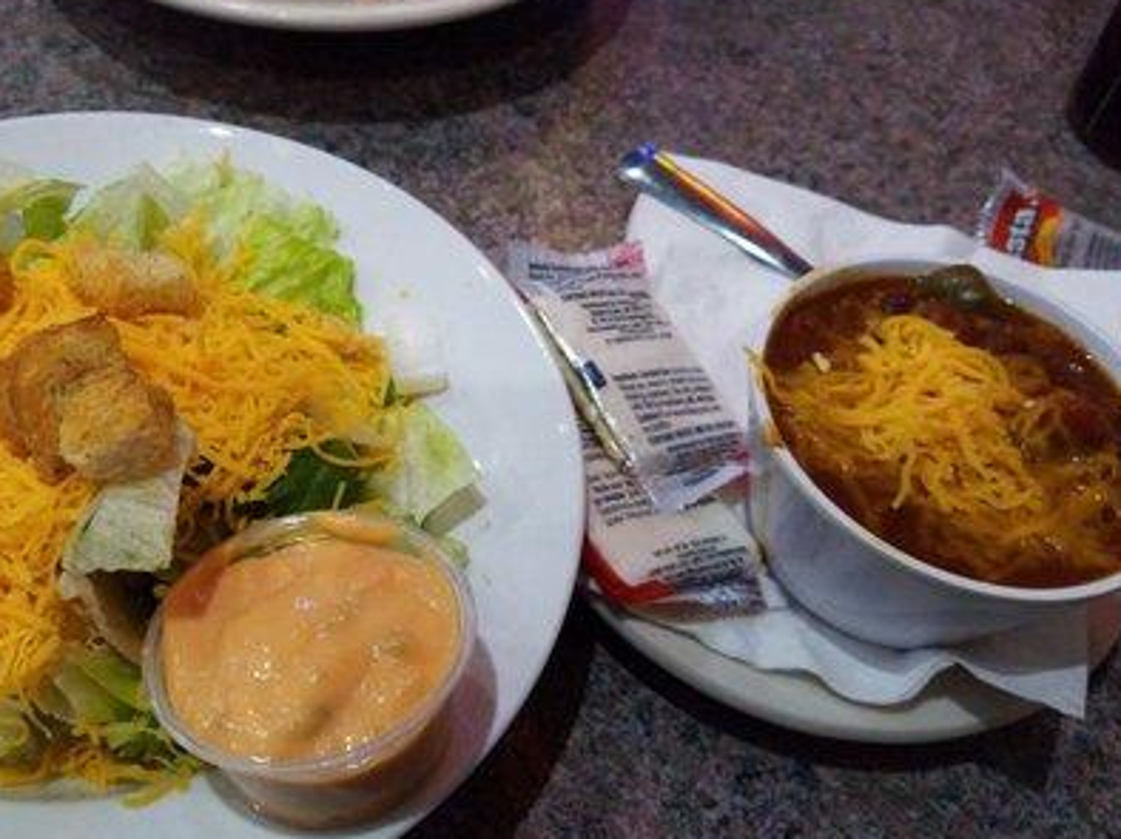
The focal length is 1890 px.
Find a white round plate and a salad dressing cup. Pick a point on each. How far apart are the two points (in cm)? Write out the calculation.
White round plate: at (835, 709), depth ≈ 44.0 cm
Salad dressing cup: at (362, 760), depth ≈ 38.7 cm
Offset in the image plane ≈ 10.9 cm
Depth offset = 44.0 − 38.7 = 5.3 cm
Total distance = √(offset in the image plane² + depth offset²) = √(10.9² + 5.3²) = 12.1 cm
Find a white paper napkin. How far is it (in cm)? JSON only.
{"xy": [741, 317], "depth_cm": 50.5}
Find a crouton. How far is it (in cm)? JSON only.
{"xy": [78, 405], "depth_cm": 41.4}
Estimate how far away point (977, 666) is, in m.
0.44
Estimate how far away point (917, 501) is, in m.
0.43
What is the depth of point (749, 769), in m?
0.45
